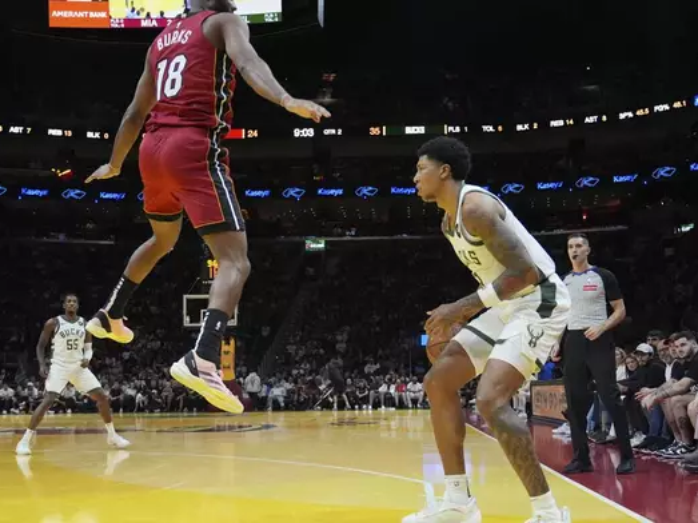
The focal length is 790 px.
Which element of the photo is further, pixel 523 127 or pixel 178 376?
pixel 523 127

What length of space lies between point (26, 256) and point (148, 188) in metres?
31.2

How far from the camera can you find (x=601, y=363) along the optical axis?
680 cm

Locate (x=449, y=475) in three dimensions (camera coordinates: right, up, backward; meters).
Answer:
(0.53, -1.13, -4.16)

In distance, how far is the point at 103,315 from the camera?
423 cm

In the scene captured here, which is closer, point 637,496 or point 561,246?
point 637,496

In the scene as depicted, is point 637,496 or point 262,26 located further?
point 262,26

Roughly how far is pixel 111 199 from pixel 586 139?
813 inches

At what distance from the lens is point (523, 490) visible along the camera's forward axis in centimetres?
561

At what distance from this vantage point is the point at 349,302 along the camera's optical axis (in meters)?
32.2

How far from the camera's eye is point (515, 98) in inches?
1348

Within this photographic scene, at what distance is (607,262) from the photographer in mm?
31054

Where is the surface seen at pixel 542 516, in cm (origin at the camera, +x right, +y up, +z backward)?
(92, -121, -373)

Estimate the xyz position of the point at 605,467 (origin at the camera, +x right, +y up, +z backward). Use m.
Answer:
(2.31, -1.86, -7.07)

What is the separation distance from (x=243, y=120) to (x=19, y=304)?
1220cm

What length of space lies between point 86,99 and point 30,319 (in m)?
10.8

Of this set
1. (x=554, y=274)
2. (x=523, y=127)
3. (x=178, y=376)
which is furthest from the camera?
(x=523, y=127)

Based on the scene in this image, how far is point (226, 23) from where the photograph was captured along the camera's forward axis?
3618 millimetres

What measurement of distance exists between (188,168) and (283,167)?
32.7 m

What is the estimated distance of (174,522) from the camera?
4398mm

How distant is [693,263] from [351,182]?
1466cm

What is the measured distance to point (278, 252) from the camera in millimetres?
35233

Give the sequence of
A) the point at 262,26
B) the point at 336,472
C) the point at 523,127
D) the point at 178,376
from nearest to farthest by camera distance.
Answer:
the point at 178,376, the point at 336,472, the point at 262,26, the point at 523,127
